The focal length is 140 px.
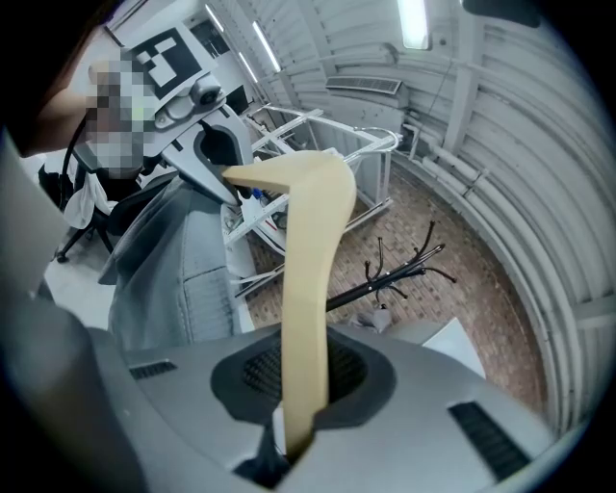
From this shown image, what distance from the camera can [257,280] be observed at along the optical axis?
1.257 metres

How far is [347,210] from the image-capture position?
101 millimetres

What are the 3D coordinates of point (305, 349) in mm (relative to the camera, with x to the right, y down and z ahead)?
(-2, 55, 70)

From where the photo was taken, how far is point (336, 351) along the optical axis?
0.241ft

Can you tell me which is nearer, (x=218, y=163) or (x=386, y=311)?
(x=218, y=163)

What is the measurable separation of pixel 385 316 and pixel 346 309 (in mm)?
600

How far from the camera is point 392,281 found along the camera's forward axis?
56.3 centimetres

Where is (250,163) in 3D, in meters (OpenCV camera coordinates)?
(-0.069, -0.100, 0.153)

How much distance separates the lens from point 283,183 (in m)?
0.118

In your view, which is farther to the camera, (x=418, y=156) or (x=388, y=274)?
(x=418, y=156)

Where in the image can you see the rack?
[405,271]

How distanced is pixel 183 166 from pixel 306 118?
1553 mm

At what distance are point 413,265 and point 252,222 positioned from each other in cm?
77.5

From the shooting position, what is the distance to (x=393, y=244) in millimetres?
1098

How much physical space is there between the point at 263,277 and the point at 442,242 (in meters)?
1.554

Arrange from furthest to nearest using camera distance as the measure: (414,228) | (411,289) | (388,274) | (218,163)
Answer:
(414,228), (411,289), (388,274), (218,163)

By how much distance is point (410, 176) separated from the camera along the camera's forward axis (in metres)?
1.268

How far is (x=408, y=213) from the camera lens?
3.750 feet
